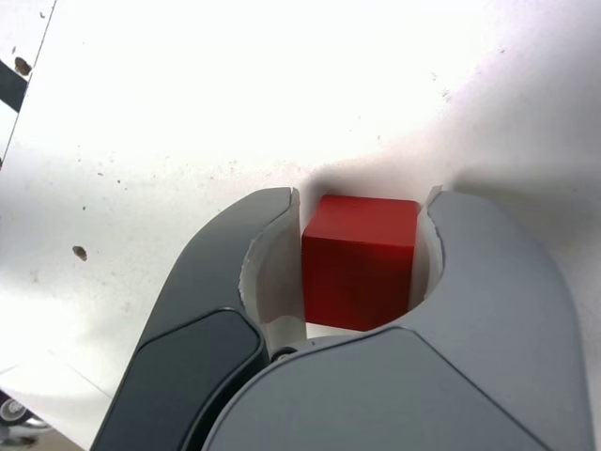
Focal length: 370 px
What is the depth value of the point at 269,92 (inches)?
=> Approx. 5.8 inches.
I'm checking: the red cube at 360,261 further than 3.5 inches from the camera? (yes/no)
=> Yes.
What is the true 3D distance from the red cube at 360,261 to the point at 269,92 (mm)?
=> Approx. 78 millimeters.
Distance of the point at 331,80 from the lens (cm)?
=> Approx. 14.0 centimeters.
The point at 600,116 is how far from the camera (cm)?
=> Approx. 12.3 centimeters.
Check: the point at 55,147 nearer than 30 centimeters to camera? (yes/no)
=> Yes.
